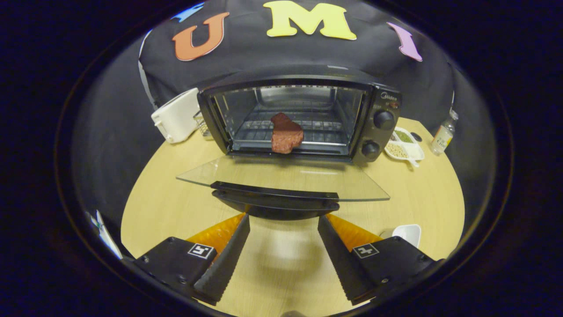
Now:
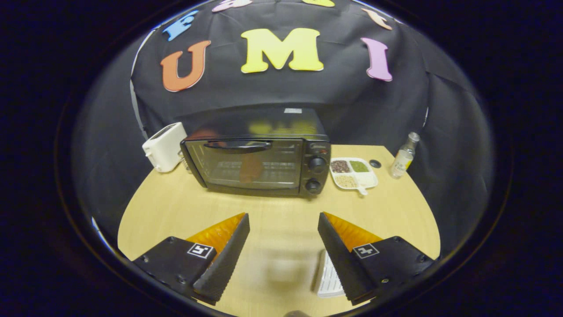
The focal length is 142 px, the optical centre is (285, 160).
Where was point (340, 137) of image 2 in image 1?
hidden
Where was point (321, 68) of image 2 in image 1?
[354, 37]
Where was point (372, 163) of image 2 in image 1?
[414, 136]
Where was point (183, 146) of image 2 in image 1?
[202, 99]
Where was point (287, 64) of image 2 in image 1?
[318, 30]
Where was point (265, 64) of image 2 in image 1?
[294, 29]
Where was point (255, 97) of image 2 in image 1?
[284, 59]
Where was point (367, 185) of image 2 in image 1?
[416, 157]
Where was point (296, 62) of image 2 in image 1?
[328, 30]
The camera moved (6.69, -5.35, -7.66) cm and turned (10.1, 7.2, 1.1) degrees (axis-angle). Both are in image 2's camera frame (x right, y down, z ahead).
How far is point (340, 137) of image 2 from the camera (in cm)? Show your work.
Match in image 1: hidden, so can't triangulate
Estimated depth ~ 69.5 cm
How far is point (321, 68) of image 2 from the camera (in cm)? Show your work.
Match in image 1: (354, 37)
Lens distortion: too large to triangulate
Estimated depth ~ 47.6 cm
